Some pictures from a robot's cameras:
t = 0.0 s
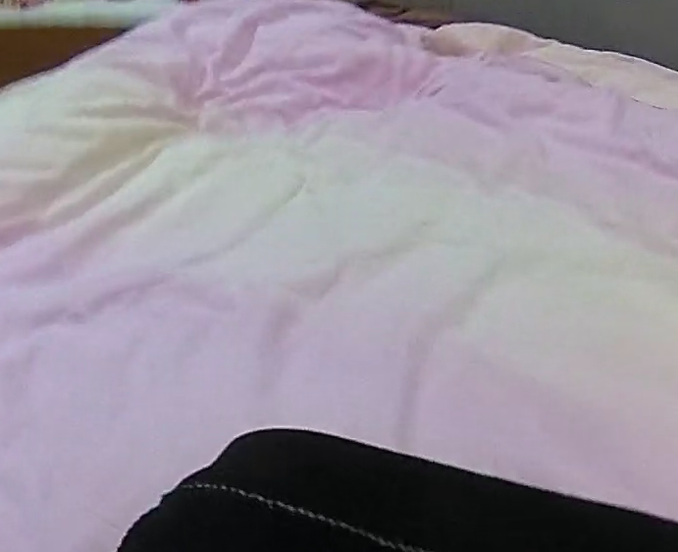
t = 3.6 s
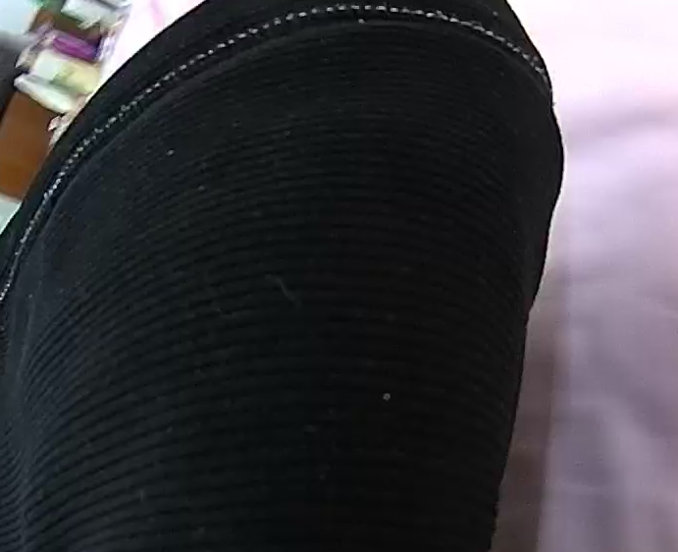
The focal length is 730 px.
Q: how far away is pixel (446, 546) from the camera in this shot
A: 9.0 cm
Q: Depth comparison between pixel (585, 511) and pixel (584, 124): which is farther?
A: pixel (584, 124)
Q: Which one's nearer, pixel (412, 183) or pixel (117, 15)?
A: pixel (412, 183)
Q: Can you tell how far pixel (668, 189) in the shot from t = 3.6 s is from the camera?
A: 19.9 cm
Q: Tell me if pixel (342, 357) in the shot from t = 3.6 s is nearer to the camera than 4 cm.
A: no
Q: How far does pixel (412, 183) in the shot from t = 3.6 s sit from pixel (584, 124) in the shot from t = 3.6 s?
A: 15.8 cm
